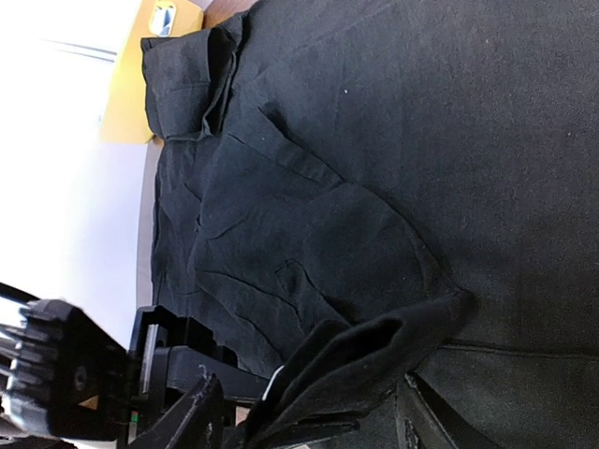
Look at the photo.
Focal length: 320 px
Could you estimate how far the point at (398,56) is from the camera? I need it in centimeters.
about 15.1 centimeters
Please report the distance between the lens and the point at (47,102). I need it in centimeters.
about 52.0 centimeters
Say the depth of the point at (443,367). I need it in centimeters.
about 11.7 centimeters
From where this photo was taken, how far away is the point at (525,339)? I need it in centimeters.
about 9.2 centimeters
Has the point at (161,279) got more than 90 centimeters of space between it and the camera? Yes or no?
no
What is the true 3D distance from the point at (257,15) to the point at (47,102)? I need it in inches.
about 23.1 inches
